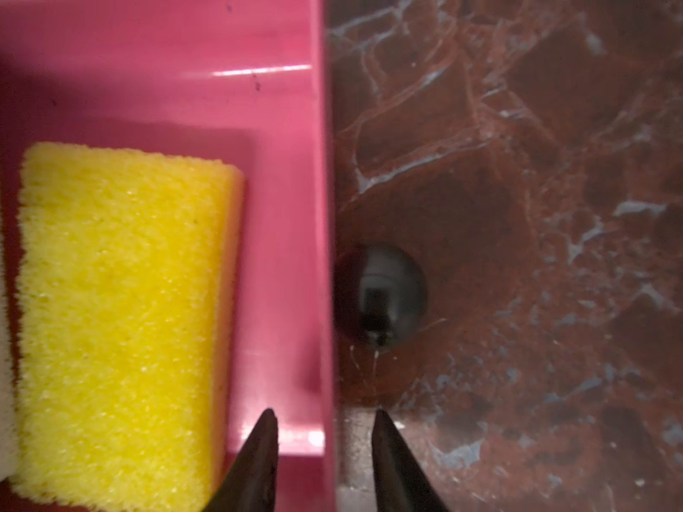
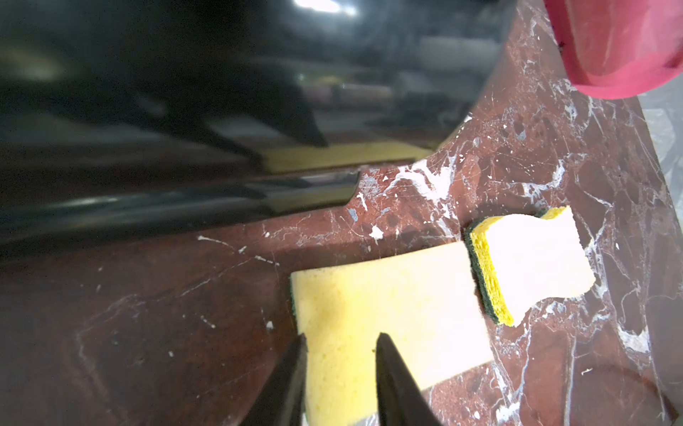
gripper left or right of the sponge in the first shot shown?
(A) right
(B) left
(A)
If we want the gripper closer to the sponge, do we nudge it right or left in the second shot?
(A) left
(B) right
(B)
